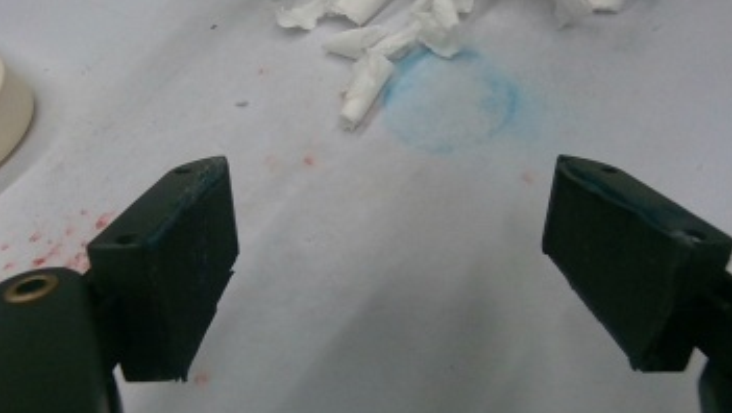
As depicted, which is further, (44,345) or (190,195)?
(190,195)

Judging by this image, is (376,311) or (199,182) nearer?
(199,182)

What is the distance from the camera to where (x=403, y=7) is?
0.604ft

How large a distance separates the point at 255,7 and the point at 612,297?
0.191 metres

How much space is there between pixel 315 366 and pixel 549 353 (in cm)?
6.0

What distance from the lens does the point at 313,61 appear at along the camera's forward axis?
0.595ft

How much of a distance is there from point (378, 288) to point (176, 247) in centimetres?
6.2

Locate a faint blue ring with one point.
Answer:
(449, 99)

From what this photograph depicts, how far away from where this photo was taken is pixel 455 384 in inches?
4.35

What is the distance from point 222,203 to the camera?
10.2cm

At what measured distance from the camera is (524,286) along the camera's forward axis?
0.392ft

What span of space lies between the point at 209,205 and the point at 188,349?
0.096 ft

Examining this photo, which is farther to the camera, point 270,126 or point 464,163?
point 270,126

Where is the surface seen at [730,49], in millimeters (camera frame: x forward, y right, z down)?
(145, 117, -50)

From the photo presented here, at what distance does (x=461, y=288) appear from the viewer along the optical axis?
12.3 centimetres

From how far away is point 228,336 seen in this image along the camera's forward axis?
129 millimetres

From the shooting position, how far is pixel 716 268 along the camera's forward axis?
2.68 inches

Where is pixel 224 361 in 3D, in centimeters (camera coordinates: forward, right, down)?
(12.5, -4.0, 4.3)
